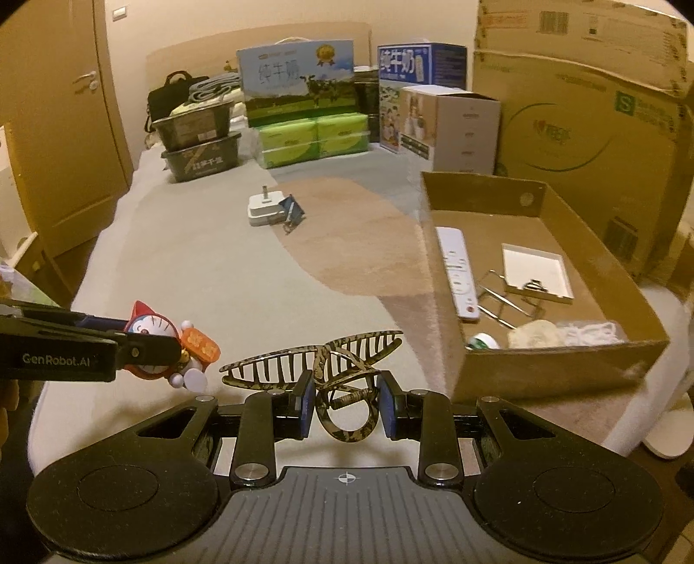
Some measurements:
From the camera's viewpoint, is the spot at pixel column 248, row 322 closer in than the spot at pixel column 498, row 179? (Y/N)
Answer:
Y
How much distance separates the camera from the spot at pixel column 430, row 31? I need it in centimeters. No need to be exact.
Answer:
115cm
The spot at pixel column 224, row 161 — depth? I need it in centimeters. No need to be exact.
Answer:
70cm
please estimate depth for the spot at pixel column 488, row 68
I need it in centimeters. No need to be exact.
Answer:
42cm
